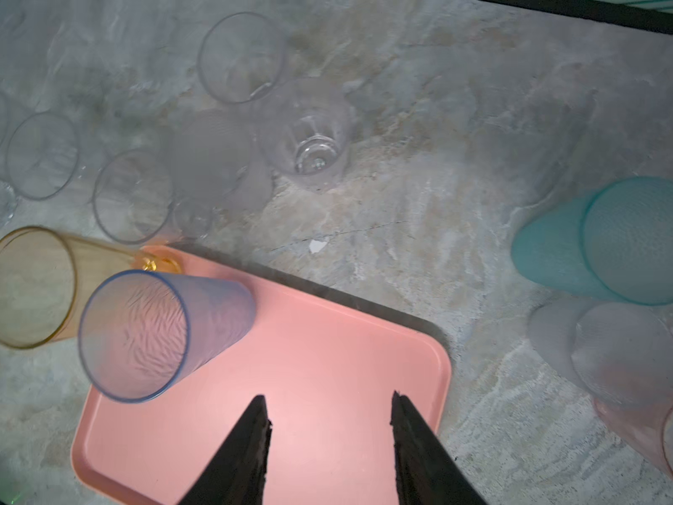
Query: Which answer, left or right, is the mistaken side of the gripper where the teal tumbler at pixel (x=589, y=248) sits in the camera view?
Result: left
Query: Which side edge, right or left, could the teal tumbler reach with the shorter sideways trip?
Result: right
